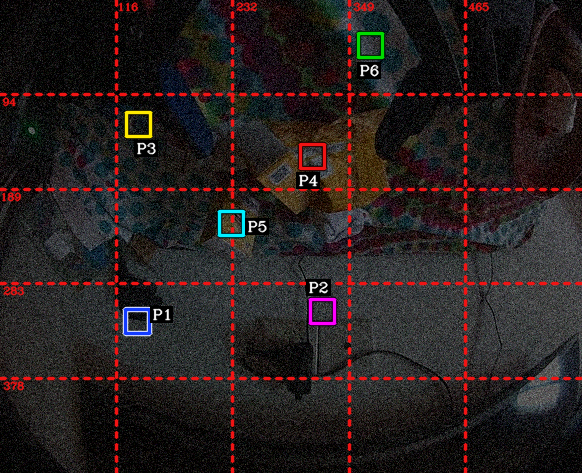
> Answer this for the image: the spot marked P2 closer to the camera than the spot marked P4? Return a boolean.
false
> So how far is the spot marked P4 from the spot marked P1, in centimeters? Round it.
approx. 41 centimeters
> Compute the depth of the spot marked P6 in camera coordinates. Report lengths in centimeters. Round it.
approx. 13 centimeters
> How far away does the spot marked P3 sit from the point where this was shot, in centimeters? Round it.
approx. 19 centimeters
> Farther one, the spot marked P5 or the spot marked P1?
the spot marked P1
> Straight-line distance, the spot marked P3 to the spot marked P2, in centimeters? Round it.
approx. 36 centimeters
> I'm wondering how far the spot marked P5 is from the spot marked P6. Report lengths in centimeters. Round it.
approx. 22 centimeters
